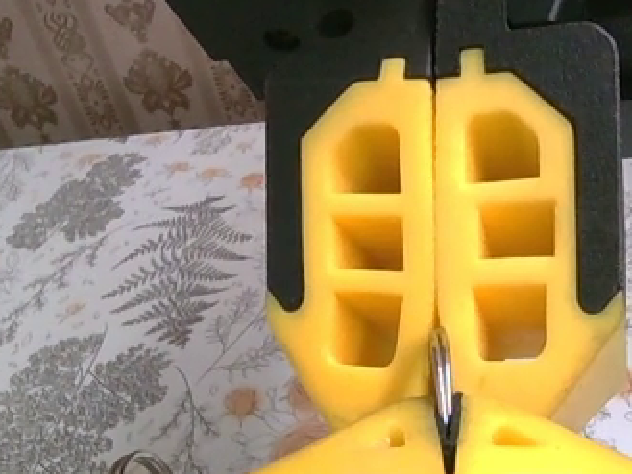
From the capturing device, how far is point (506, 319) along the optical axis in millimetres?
107

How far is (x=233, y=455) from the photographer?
0.406m

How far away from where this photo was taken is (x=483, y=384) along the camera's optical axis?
0.100 meters

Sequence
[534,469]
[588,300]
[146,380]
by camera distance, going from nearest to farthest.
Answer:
[534,469] → [588,300] → [146,380]

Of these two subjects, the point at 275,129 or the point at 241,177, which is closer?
the point at 275,129

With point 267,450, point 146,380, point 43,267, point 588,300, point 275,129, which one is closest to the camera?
point 588,300

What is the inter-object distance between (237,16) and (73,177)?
579mm

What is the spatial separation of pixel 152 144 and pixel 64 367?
25.7 centimetres

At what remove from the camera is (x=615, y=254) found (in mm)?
95

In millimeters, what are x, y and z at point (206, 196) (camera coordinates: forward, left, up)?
(604, 83, 33)

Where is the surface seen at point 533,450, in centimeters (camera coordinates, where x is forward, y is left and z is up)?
(7.6, -2.2, -2.2)

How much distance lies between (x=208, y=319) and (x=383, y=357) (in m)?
0.382

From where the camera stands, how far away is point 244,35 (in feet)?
0.441

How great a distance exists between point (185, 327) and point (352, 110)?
39.7 cm

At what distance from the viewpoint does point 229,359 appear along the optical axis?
46.0 centimetres

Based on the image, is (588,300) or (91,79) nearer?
(588,300)

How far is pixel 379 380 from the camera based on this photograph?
105 millimetres

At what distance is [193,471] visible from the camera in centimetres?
40.5

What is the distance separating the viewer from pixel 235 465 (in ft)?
1.313

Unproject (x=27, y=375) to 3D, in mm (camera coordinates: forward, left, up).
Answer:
(494, 171, -82)

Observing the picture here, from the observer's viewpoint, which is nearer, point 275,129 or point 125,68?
point 275,129
